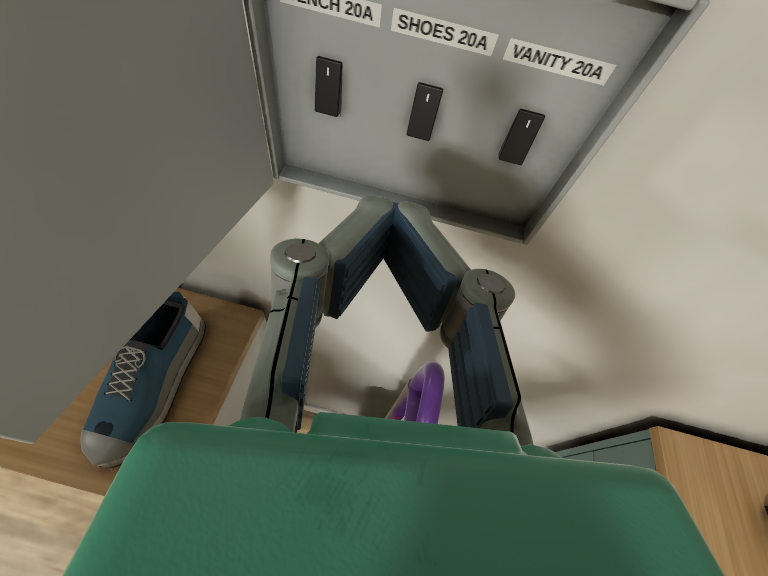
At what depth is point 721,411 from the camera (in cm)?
66.6

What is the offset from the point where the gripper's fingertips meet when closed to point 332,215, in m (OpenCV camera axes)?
(-0.069, -0.078, 0.339)

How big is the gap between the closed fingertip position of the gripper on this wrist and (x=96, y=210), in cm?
16.8

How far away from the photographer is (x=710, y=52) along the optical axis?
0.24 metres

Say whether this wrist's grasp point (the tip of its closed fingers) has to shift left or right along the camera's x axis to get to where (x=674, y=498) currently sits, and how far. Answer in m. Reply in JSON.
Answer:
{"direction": "right", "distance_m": 0.037}

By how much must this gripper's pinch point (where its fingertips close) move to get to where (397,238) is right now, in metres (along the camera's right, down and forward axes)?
(0.003, 0.000, -0.006)

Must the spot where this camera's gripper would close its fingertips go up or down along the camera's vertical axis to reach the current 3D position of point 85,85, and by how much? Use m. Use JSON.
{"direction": "up", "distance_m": 0.074}

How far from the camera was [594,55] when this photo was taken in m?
0.23

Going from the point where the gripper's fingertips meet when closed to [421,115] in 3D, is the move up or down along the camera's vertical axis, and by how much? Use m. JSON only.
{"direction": "up", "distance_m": 0.118}

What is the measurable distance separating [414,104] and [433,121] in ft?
0.06

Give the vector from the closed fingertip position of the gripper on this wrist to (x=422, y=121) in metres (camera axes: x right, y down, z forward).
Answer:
(0.029, -0.114, 0.154)

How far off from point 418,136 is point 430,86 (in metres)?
0.04

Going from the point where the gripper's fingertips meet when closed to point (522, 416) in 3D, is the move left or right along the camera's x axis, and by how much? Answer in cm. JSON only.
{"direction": "right", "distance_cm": 2.8}

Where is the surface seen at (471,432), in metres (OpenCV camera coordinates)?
(0.013, 0.022, 0.054)

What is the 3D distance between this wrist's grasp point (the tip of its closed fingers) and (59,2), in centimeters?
16.1

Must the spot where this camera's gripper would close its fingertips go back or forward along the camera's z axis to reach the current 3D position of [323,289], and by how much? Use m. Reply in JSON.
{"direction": "back", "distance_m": 0.029}

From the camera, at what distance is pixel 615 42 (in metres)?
0.22

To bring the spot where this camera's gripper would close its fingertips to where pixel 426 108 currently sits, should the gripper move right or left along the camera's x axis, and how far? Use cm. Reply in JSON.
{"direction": "right", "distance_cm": 3.1}

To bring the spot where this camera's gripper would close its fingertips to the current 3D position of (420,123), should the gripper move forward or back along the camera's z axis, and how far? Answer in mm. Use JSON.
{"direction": "forward", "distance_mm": 155}

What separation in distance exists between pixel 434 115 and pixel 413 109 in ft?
0.06
